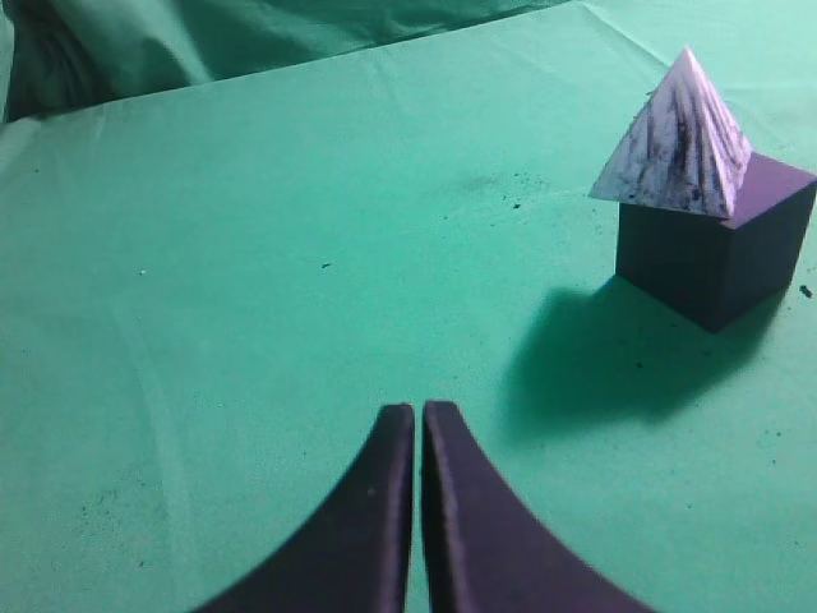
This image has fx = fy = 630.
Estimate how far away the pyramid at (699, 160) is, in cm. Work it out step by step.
Actual size ≈ 5.6 cm
Endpoints: (634, 119), (741, 187)
Size in pixels = √((741 − 634)² + (187 − 119)²) = 127 px
Distance = focal length × actual size ÷ size in pixels = 630 × 5.6 ÷ 127 = 27.8 cm
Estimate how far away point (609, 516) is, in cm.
24.2
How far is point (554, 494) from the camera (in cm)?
25.3
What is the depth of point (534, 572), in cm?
6.7
